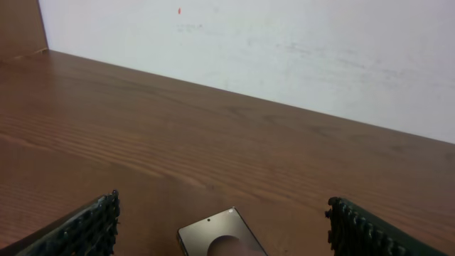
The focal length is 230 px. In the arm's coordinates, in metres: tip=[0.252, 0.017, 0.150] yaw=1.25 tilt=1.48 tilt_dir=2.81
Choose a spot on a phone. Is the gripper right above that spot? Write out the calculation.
Phone: at (217, 237)
Where the gripper would land: below the picture
Error right in the picture ≈ 0.018 m
Error up in the picture ≈ 0.089 m
Picture right, in the arm's axes = (cos(yaw), sin(yaw)) = (cos(1.25), sin(1.25)) = (0.315, 0.949)
Picture up, in the arm's axes = (-sin(yaw), cos(yaw)) = (-0.949, 0.315)
Move = error right × picture right + error up × picture up = 0.018 × (0.315, 0.949) + 0.089 × (-0.949, 0.315) = (-0.079, 0.045) m
Goal = tip + move = (0.252, 0.017) + (-0.079, 0.045) = (0.173, 0.062) m
Distance to move = √((-0.079)² + 0.045²) = 0.091 m
Lined up (within 0.02 m)? 0.091 ≥ 0.02, so no
